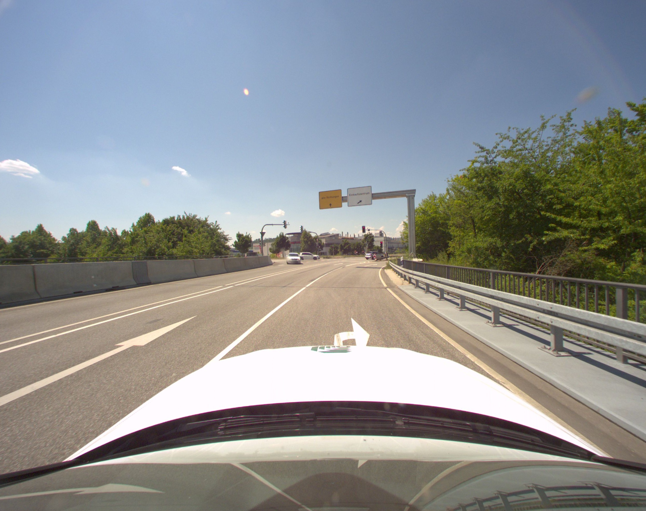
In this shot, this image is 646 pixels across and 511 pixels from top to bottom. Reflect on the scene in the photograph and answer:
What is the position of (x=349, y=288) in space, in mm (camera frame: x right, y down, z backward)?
(1008, 1526, -11028)

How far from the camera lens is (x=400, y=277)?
553 inches

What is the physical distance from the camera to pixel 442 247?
102 ft

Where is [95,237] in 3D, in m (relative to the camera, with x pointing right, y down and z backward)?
(-37.06, -2.64, -38.65)

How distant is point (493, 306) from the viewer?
4.79m

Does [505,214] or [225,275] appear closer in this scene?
[505,214]

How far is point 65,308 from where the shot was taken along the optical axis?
6.88 metres

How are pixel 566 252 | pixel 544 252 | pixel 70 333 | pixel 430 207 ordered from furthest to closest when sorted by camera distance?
1. pixel 430 207
2. pixel 544 252
3. pixel 566 252
4. pixel 70 333

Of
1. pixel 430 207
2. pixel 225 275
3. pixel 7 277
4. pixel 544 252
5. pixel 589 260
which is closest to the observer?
pixel 7 277

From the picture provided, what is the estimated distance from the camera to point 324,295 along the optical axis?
8933 mm

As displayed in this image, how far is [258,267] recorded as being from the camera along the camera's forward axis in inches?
999

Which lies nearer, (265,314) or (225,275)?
(265,314)

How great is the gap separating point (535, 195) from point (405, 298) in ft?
35.3

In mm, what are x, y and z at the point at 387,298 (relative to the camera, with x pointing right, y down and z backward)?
(2085, 1525, -8418)

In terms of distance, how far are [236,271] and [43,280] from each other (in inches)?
493

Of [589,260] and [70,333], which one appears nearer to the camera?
[70,333]

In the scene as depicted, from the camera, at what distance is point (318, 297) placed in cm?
867

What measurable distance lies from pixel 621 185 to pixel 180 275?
21.9 m

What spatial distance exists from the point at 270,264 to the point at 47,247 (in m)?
43.3

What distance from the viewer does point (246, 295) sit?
9068 millimetres

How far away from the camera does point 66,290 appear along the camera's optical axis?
28.8ft

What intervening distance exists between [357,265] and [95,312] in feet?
83.1

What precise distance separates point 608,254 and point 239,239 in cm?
7257
